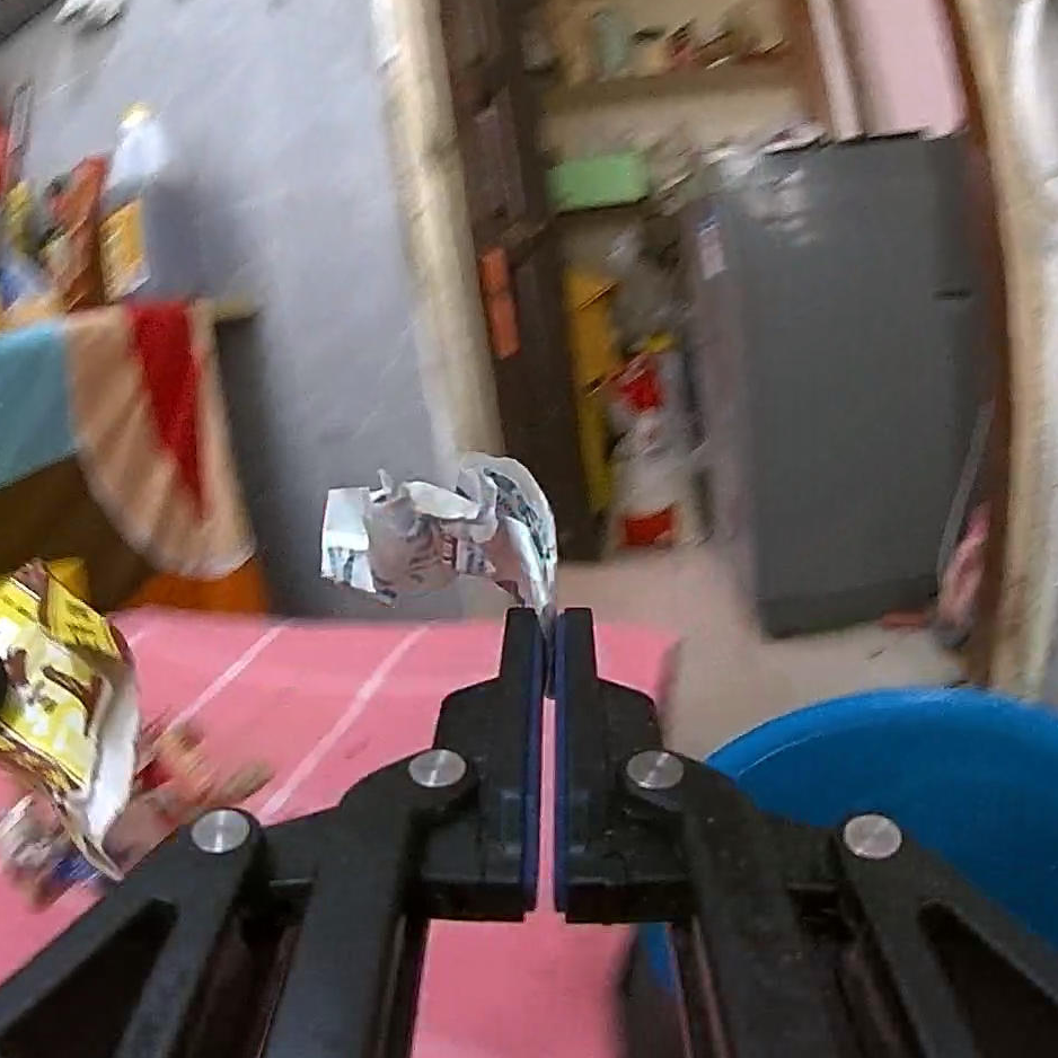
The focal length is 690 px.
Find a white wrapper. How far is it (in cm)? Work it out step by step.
Position in the image: (390, 543)
Endpoints: (325, 514), (554, 545)
Apparent span = sqrt((554 - 325)**2 + (545 - 514)**2) = 231 px
True span ~ 4.1 cm
Depth = focal length * true span / apparent span = 690 * 4.1 / 231 = 12.2 cm
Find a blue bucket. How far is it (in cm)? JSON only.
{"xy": [998, 783], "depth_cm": 33.0}
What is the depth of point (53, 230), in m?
0.752
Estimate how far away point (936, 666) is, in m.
1.016
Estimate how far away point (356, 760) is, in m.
0.304
